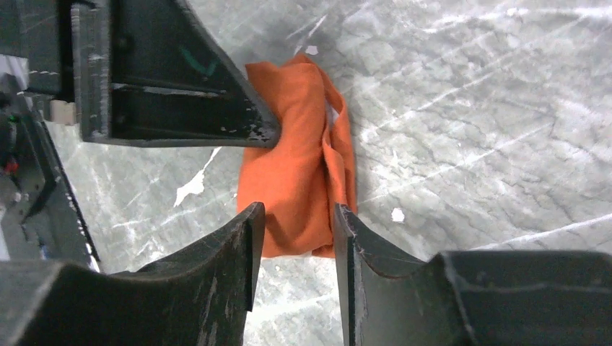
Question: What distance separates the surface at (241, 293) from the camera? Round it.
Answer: Roughly 10 cm.

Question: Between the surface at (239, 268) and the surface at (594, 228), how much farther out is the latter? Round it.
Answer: Roughly 2 cm.

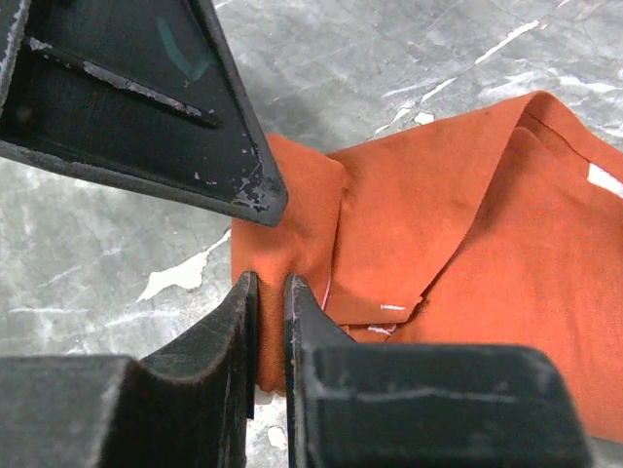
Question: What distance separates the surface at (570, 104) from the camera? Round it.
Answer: Roughly 17 cm.

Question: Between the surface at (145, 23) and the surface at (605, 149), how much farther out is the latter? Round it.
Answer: Roughly 6 cm.

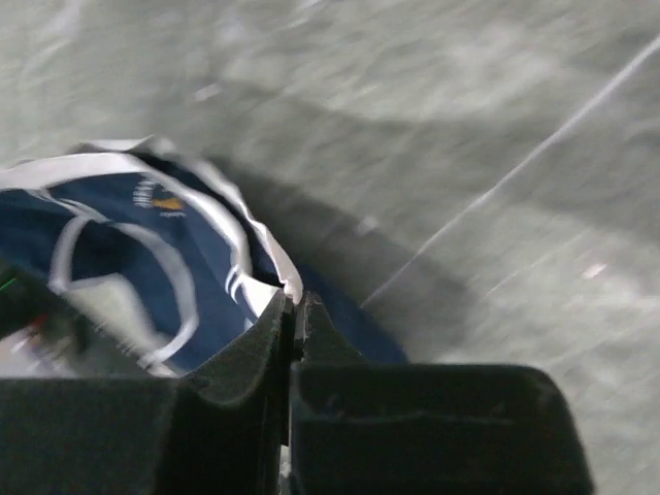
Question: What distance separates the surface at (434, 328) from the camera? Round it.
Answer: Roughly 22 cm.

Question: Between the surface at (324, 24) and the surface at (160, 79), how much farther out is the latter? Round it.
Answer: Roughly 6 cm.

